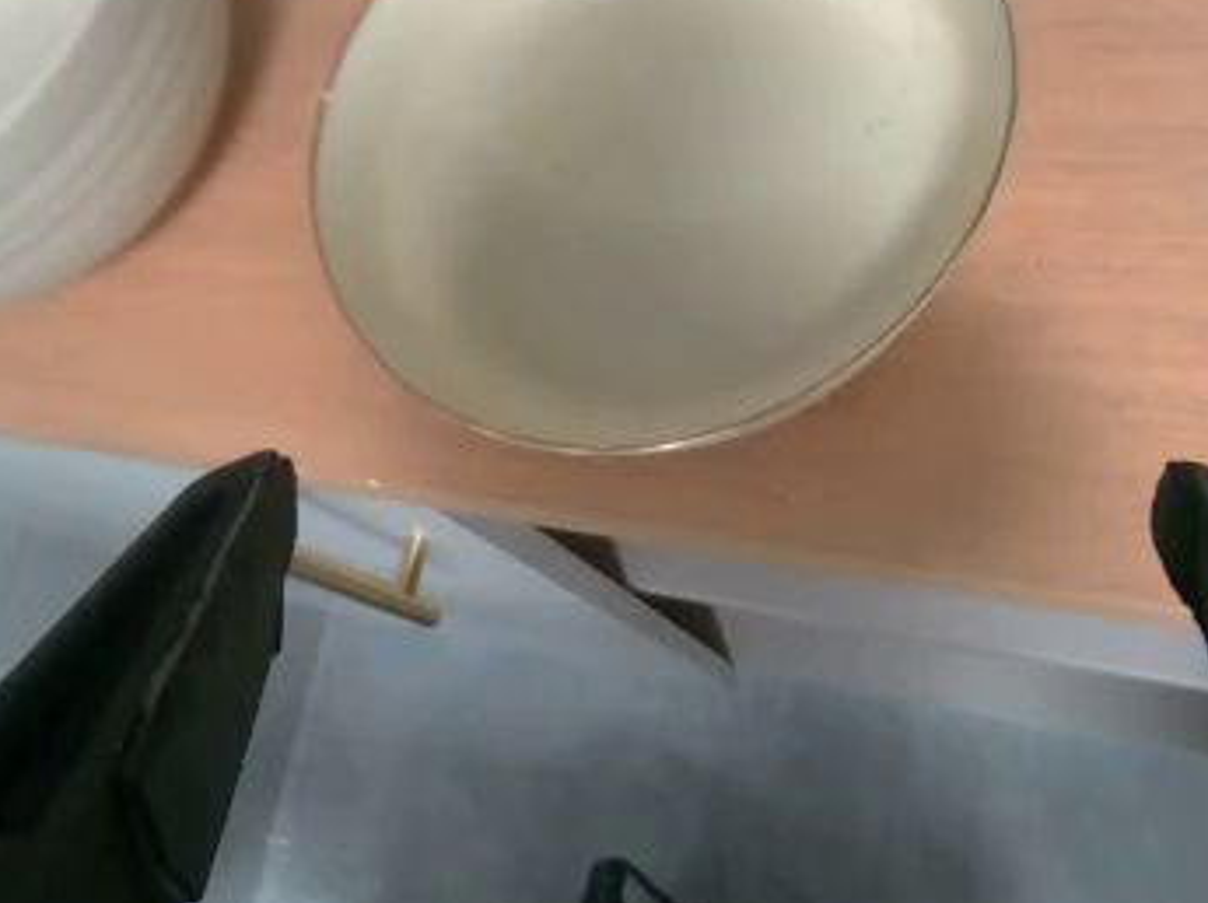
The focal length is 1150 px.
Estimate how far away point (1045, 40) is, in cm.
26.1
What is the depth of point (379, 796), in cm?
108.1
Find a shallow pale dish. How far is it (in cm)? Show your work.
Position in the image: (667, 120)
Edge pixels: (316, 171), (996, 171)
Apparent size = 996 - 316 = 680 px
True size ≈ 15.6 cm
Distance = focal length · true size / apparent size = 1150 · 15.6 / 680 = 26.4 cm
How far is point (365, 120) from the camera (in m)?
0.283
